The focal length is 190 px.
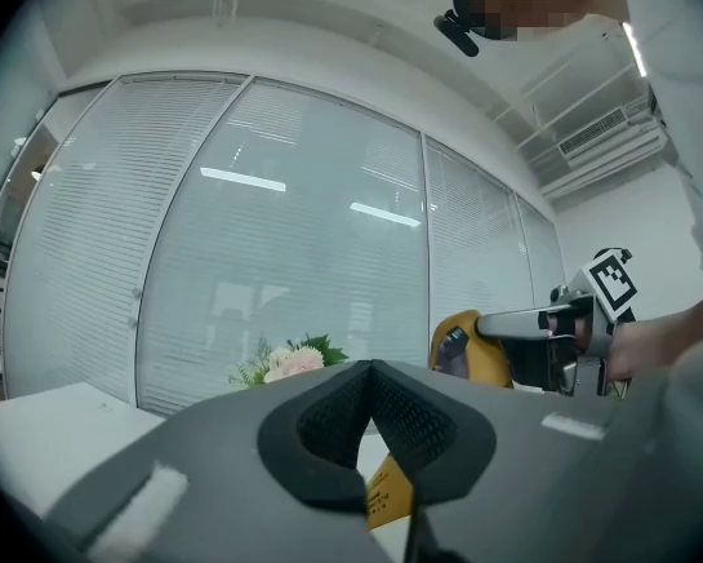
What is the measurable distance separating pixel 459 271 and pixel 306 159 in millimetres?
893

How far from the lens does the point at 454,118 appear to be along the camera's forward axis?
1199 mm

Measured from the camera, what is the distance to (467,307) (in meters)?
0.864

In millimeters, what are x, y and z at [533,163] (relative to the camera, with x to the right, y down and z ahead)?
(2350, -1527, 1626)

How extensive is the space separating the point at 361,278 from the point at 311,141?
2.162 feet

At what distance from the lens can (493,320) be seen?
0.177 meters

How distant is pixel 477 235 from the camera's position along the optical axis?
98.9 cm

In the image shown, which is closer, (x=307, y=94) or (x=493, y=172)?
(x=307, y=94)

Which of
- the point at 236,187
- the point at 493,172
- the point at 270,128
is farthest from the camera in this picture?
the point at 493,172

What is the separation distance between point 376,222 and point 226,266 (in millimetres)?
582

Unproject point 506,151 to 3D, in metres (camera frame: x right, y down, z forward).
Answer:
(1.651, -1.398, 1.446)

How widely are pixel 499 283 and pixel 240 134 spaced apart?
5.136 ft

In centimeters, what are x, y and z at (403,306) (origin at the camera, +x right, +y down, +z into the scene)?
(20.4, 10.3, 75.7)

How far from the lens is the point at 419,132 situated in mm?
987

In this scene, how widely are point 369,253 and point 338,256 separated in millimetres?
125

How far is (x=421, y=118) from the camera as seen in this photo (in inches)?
40.83

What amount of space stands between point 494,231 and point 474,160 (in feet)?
1.930

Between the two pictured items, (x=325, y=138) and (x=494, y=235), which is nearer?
(x=325, y=138)

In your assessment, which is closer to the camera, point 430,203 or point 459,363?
point 459,363

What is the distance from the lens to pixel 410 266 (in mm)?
799

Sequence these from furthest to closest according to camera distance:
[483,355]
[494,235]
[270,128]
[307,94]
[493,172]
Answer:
[493,172]
[494,235]
[307,94]
[270,128]
[483,355]

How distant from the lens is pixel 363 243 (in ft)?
2.458

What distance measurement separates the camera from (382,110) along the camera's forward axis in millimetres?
914
